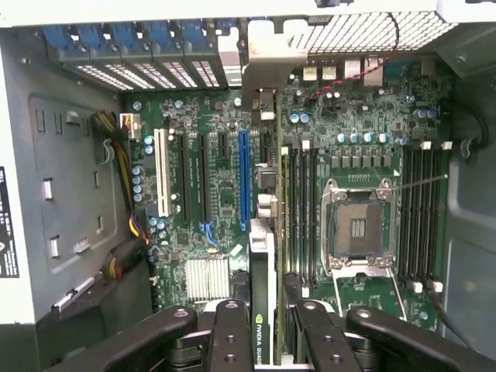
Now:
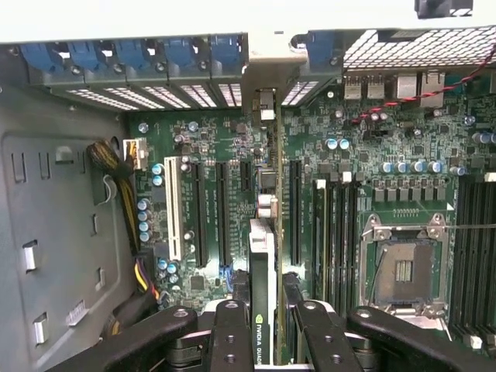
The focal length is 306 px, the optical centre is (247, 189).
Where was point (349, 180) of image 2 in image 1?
[307, 147]
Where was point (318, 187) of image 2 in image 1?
[282, 153]
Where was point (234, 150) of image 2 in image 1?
[213, 124]
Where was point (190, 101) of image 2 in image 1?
[174, 80]
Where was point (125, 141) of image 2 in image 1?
[121, 114]
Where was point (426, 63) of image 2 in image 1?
[365, 49]
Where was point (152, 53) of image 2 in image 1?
[140, 37]
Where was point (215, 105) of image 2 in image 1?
[196, 85]
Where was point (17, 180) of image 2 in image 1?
[39, 130]
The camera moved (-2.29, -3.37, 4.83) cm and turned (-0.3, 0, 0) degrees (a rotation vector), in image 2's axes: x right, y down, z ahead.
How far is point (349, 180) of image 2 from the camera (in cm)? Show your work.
Same point in image 1: (307, 147)
Lens distortion: small
Without the rotation = (307, 147) rotated by (0.3, 0, 0) degrees = (307, 145)
Shift in x = 307 - 349 = -42 px
Pixels from centre = 307 - 247 = 60 px
Depth = (focal length · move right - pixels from centre · move ahead) / shift = (306 · (-2.29) - 60 · 4.83) / (-42) = (-700.74 - 289.8) / (-42) = -990.54 / (-42) = 23.6 cm
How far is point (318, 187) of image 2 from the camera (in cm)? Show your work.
Same point in image 1: (282, 153)
Lens distortion: small
Without the rotation = (282, 153) rotated by (0.3, 0, 0) degrees = (282, 151)
Shift in x = 282 - 318 = -36 px
Pixels from centre = 282 - 247 = 35 px
Depth = (focal length · move right - pixels from centre · move ahead) / shift = (306 · (-2.29) - 35 · 4.83) / (-36) = (-700.74 - 169.05) / (-36) = -869.79 / (-36) = 24.2 cm
